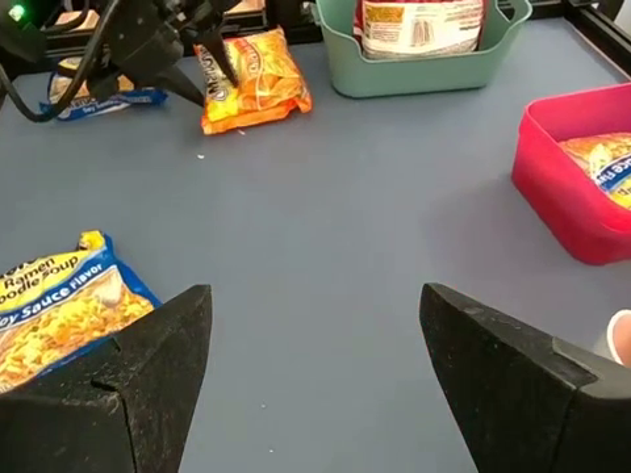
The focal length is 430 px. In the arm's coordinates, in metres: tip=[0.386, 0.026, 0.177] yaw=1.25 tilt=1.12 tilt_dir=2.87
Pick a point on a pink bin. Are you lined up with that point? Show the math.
Pink bin: pixel (606, 234)
Spot straight below the gripper: below the image
Error right in the image ≈ 0.191 m
Error up in the image ≈ 0.135 m
Image right, in the arm's axes = (cos(yaw), sin(yaw)) = (cos(1.25), sin(1.25)) = (0.315, 0.949)
Image up, in the arm's axes = (-sin(yaw), cos(yaw)) = (-0.949, 0.315)
Move = error right · image right + error up · image up = 0.191 · (0.315, 0.949) + 0.135 · (-0.949, 0.315) = (-0.068, 0.224) m
Target = tip + move = (0.386, 0.026) + (-0.068, 0.224) = (0.318, 0.250) m
Distance to move = √((-0.068)² + 0.224²) = 0.234 m
Lined up (within 0.02 m)? 0.234 ≥ 0.02, so no
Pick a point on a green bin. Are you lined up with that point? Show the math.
Green bin: pixel (366, 78)
Spot straight below the gripper: below the image
Error right in the image ≈ 0.059 m
Error up in the image ≈ 0.361 m
Image right, in the arm's axes = (cos(yaw), sin(yaw)) = (cos(1.25), sin(1.25)) = (0.315, 0.949)
Image up, in the arm's axes = (-sin(yaw), cos(yaw)) = (-0.949, 0.315)
Move = error right · image right + error up · image up = 0.059 · (0.315, 0.949) + 0.361 · (-0.949, 0.315) = (-0.324, 0.170) m
Target = tip + move = (0.386, 0.026) + (-0.324, 0.170) = (0.062, 0.196) m
Distance to move = √((-0.324)² + 0.170²) = 0.366 m
Lined up (within 0.02 m)? 0.366 ≥ 0.02, so no
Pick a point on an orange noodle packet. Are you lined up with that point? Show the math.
Orange noodle packet: pixel (258, 103)
Spot straight below the gripper: below the image
Error right in the image ≈ -0.052 m
Error up in the image ≈ 0.331 m
Image right, in the arm's axes = (cos(yaw), sin(yaw)) = (cos(1.25), sin(1.25)) = (0.315, 0.949)
Image up, in the arm's axes = (-sin(yaw), cos(yaw)) = (-0.949, 0.315)
Move = error right · image right + error up · image up = -0.052 · (0.315, 0.949) + 0.331 · (-0.949, 0.315) = (-0.330, 0.055) m
Target = tip + move = (0.386, 0.026) + (-0.330, 0.055) = (0.056, 0.081) m
Distance to move = √((-0.330)² + 0.055²) = 0.335 m
Lined up (within 0.02 m)? 0.335 ≥ 0.02, so no
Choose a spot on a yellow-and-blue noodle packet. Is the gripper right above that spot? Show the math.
Yellow-and-blue noodle packet: pixel (28, 319)
Spot straight below the gripper: below the image
Error right in the image ≈ -0.191 m
Error up in the image ≈ 0.088 m
Image right, in the arm's axes = (cos(yaw), sin(yaw)) = (cos(1.25), sin(1.25)) = (0.315, 0.949)
Image up, in the arm's axes = (-sin(yaw), cos(yaw)) = (-0.949, 0.315)
Move = error right · image right + error up · image up = -0.191 · (0.315, 0.949) + 0.088 · (-0.949, 0.315) = (-0.144, -0.154) m
Target = tip + move = (0.386, 0.026) + (-0.144, -0.154) = (0.242, -0.128) m
Distance to move = √((-0.144)² + (-0.154)²) = 0.211 m
Lined up (within 0.02 m)? 0.211 ≥ 0.02, so no
